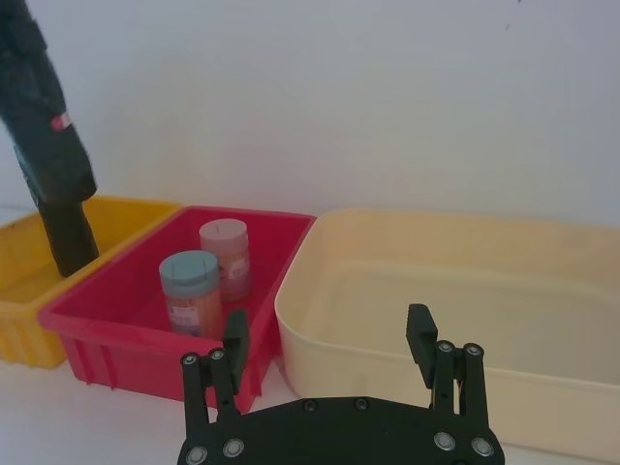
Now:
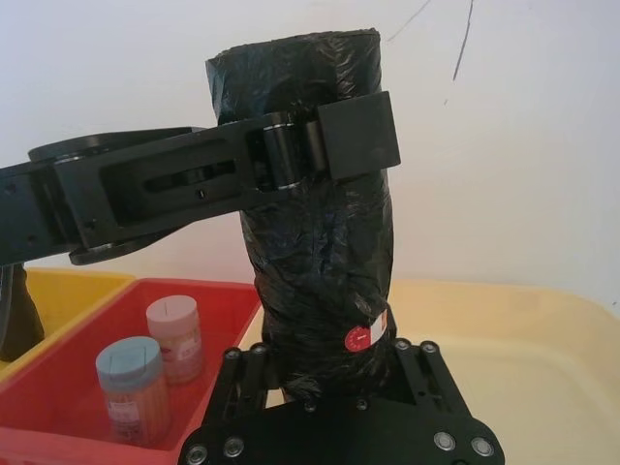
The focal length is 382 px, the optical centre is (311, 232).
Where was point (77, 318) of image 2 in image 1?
[134, 235]
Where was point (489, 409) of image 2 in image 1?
[533, 337]
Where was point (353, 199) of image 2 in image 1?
moved
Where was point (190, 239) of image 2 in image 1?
[234, 170]
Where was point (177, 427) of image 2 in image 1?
hidden
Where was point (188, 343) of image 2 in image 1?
[239, 263]
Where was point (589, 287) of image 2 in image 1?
out of view
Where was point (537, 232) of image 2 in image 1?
[595, 168]
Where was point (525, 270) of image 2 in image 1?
[577, 209]
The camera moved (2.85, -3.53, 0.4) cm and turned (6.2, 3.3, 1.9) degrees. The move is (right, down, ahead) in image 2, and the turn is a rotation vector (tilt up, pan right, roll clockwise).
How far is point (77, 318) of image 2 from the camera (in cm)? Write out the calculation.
Same point in image 1: (134, 235)
Lens distortion: small
Corrected for the turn = (134, 235) rotated by (-6.2, -3.3, -1.9) degrees = (106, 284)
Disparity in y = 284 - 318 = -34 px
Pixels from centre = 284 - 232 = 52 px
Depth = (focal length * move down - pixels from centre * move ahead) / disparity = (382 * (-3.53) - 52 * 0.4) / (-34) = (-1348.46 - 20.8) / (-34) = -1369.26 / (-34) = 40.3 cm
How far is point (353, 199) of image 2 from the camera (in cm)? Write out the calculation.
Same point in image 1: it moved, so can't triangulate
Depth ~ 10.2 cm
